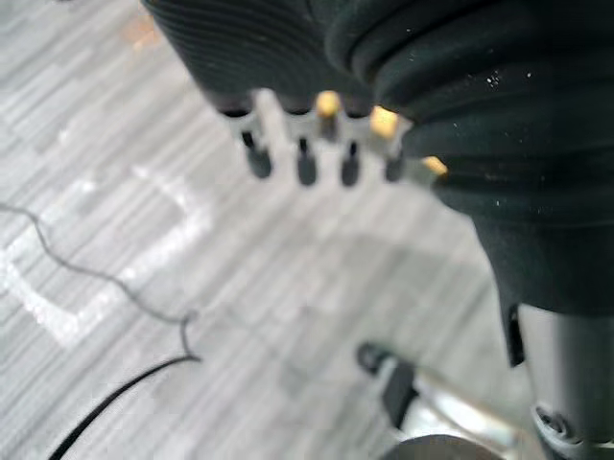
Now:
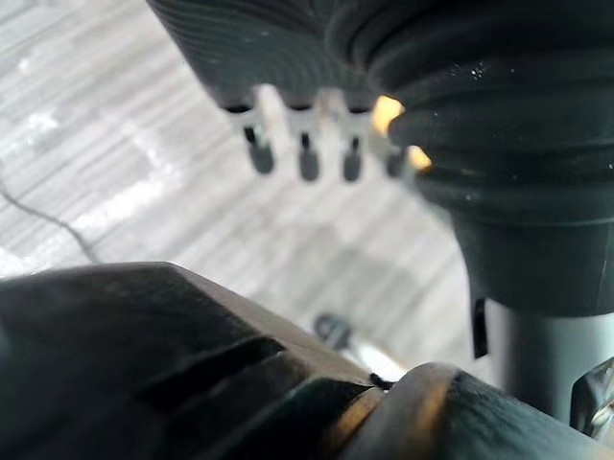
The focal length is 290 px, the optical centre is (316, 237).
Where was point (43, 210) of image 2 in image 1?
[91, 267]
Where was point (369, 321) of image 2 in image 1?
[417, 345]
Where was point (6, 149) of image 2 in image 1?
[54, 216]
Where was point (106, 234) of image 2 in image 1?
[148, 282]
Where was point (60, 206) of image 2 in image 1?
[106, 261]
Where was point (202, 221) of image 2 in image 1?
[234, 259]
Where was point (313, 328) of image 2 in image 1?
[357, 358]
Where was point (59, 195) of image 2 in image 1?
[103, 251]
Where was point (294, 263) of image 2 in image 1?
[328, 290]
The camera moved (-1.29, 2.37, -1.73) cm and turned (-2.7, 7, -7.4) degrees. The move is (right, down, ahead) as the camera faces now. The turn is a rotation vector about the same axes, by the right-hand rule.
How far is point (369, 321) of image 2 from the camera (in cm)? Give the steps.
In image 1: (417, 345)
Lens distortion: small
Without the rotation = (417, 345) rotated by (2.7, -7, 7.4) degrees = (364, 336)
Disparity in y = 336 - 321 = 15 px
Pixels from centre = 336 - 237 = 99 px
Depth = (focal length · move down - pixels from centre · move ahead) / disparity = (290 · 2.37 - 99 · (-1.73)) / 15 = (687.3 - (-171.27)) / 15 = 858.57 / 15 = 57.2 cm
